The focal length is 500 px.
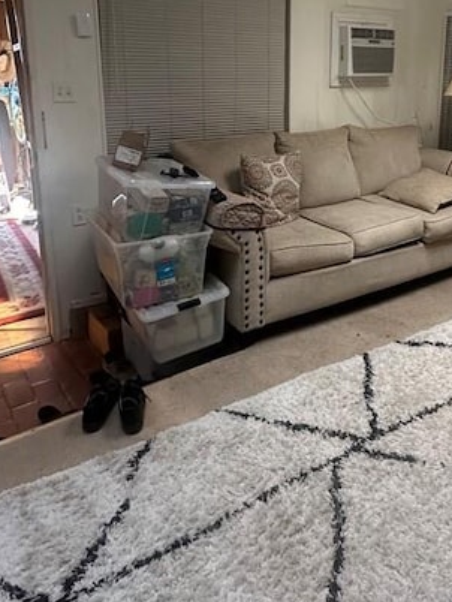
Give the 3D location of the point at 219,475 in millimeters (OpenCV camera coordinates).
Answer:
(-2, 527, 1851)

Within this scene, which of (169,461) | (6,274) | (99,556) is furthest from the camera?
(6,274)

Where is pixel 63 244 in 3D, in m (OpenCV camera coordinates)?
(-0.86, -0.35, 2.83)

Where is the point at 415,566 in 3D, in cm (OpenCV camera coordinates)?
(52, 68, 151)

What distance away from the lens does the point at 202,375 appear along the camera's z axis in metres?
2.41

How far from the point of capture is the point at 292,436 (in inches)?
77.7

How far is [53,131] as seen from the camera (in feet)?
8.55

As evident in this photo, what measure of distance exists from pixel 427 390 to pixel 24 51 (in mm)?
2486

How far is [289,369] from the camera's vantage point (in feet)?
7.86

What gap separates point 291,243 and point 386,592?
1473 millimetres

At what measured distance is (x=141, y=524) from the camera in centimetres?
172

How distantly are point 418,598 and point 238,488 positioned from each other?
1.93 feet

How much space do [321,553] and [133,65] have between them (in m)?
2.43

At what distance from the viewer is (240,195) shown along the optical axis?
108 inches

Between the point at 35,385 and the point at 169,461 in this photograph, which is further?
the point at 35,385

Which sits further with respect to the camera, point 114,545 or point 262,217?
point 262,217

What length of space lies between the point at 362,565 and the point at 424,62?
3.70 metres

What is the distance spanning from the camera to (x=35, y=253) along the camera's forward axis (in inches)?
166

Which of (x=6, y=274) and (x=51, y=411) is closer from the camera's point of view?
(x=51, y=411)

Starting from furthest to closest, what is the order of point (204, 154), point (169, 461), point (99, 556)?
point (204, 154), point (169, 461), point (99, 556)

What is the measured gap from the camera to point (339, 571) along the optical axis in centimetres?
152

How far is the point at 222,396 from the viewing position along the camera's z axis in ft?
7.43

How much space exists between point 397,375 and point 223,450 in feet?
2.74
